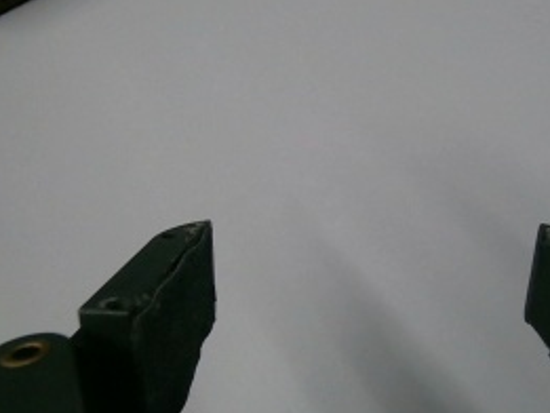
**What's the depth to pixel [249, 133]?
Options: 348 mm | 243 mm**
243 mm

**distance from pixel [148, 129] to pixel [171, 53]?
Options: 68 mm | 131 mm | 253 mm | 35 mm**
68 mm

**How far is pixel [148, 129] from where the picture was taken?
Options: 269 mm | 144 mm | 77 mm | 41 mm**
269 mm

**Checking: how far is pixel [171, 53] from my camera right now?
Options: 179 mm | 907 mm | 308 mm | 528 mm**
308 mm

